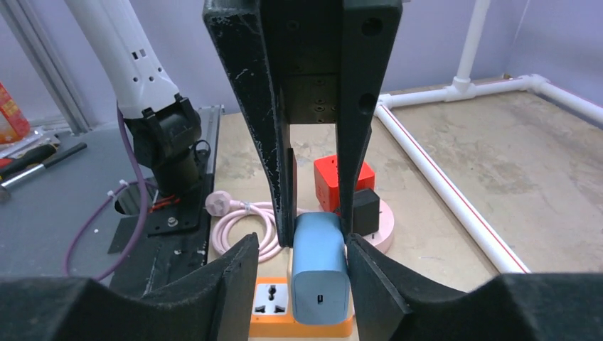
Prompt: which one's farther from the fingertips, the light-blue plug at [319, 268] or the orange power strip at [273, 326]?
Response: the orange power strip

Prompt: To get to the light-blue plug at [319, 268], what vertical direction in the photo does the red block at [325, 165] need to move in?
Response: down

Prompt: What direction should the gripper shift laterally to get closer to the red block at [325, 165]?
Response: right

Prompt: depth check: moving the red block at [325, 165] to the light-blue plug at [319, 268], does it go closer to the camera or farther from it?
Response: closer

